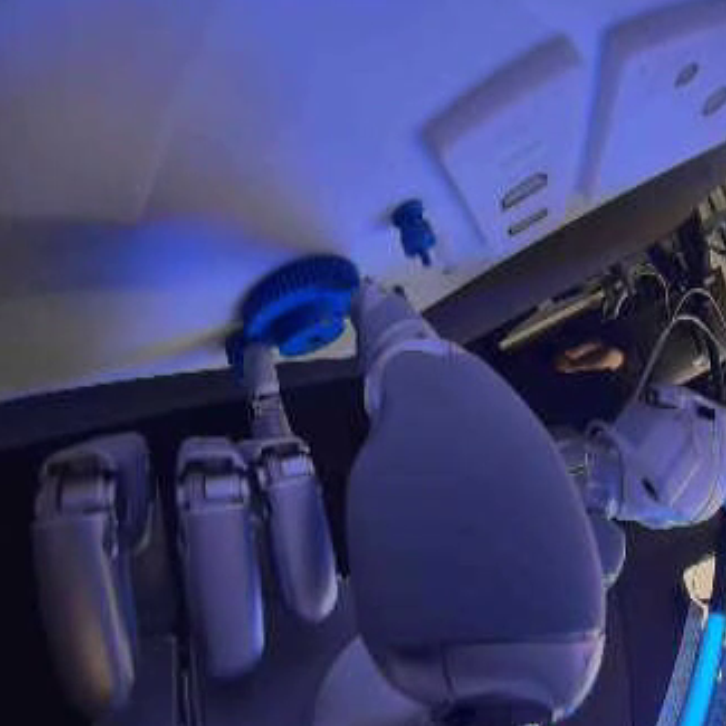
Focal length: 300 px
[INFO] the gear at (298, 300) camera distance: 5.0 in.
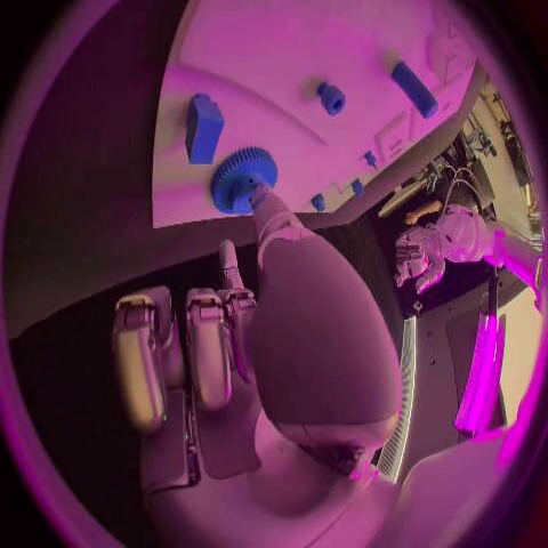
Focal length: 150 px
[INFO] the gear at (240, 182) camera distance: 4.5 in.
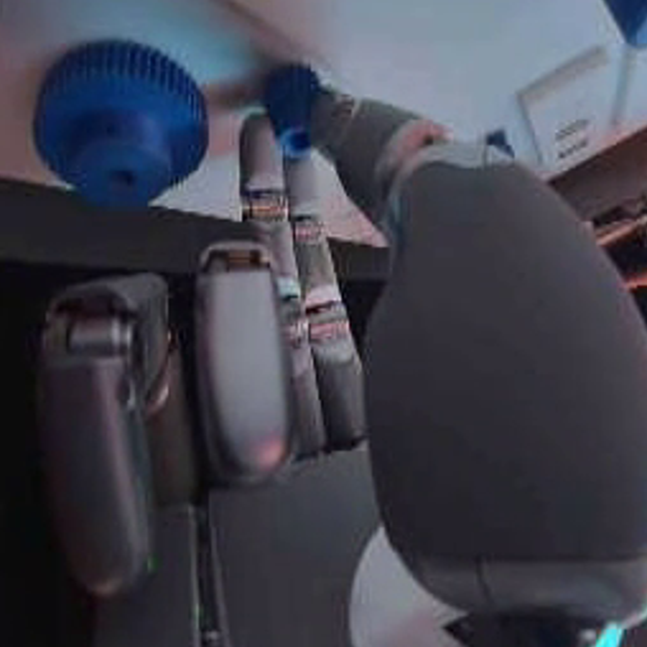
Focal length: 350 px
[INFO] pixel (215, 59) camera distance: 3.7 in.
